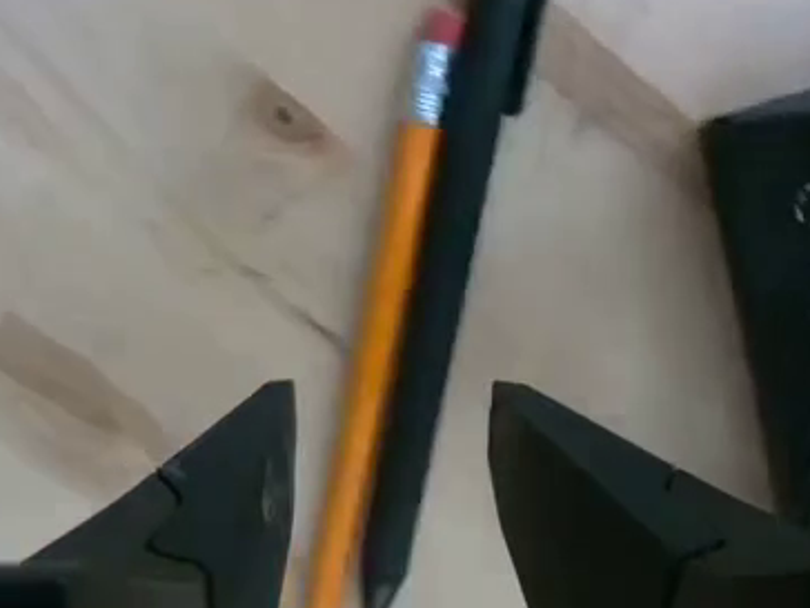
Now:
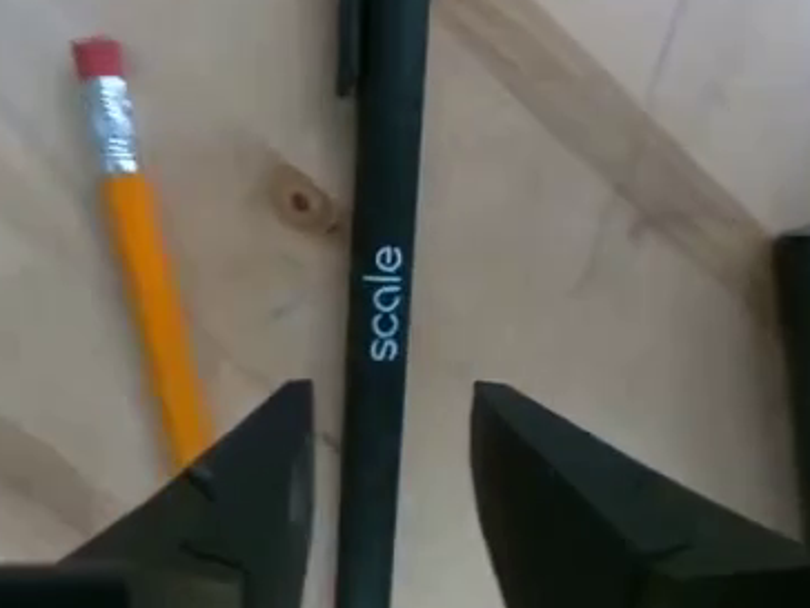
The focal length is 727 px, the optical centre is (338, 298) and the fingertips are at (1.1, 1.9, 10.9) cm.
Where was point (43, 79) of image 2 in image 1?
[47, 7]
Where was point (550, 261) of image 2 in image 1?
[506, 157]
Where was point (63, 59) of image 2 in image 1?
out of view
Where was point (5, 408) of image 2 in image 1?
[33, 314]
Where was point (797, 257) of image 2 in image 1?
[719, 136]
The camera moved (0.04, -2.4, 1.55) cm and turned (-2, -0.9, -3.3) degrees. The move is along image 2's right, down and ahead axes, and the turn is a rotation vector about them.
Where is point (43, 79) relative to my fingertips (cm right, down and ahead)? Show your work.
In image 1: (47, 7)
Lens distortion: small
Corrected for the turn = (47, 7) rotated by (2, 0.9, 3.3) degrees = (74, -37)
Disparity in y = -37 - 79 = -116 px
Pixels from centre = -37 - 298 = -335 px
Depth = (focal length * move down - pixels from centre * move ahead) / disparity = (727 * (-2.4) - (-335) * 1.55) / (-116) = (-1744.8 - (-519.25)) / (-116) = -1225.55 / (-116) = 10.6 cm
Right of the camera = (x - centre x) * depth / focal length = (43 - 338) * 10.6 / 727 = -4.3 cm
Down from the camera = (y - centre y) * depth / focal length = (79 - 298) * 10.6 / 727 = -3.2 cm
From the fingertips = (right, down, depth) - fingertips = (-4.3, -3.2, 10.6) - (1.1, 1.9, 10.9) = (-5.4, -5.1, -0.3) cm
Would the fingertips close on that exact spot? no
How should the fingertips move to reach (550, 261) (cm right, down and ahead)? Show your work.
In image 1: (506, 157)
Lens distortion: small
Corrected for the turn = (506, 157) rotated by (2, 0.9, 3.3) degrees = (528, 140)
Disparity in y = 140 - 261 = -121 px
Pixels from centre = 140 - 298 = -158 px
Depth = (focal length * move down - pixels from centre * move ahead) / disparity = (727 * (-2.4) - (-158) * 1.55) / (-121) = (-1744.8 - (-244.9)) / (-121) = -1499.9 / (-121) = 12.4 cm
Right of the camera = (x - centre x) * depth / focal length = (550 - 338) * 12.4 / 727 = 3.6 cm
Down from the camera = (y - centre y) * depth / focal length = (261 - 298) * 12.4 / 727 = -0.6 cm
From the fingertips = (right, down, depth) - fingertips = (3.6, -0.6, 12.4) - (1.1, 1.9, 10.9) = (2.5, -2.5, 1.5) cm
Would the fingertips close on that exact spot? no
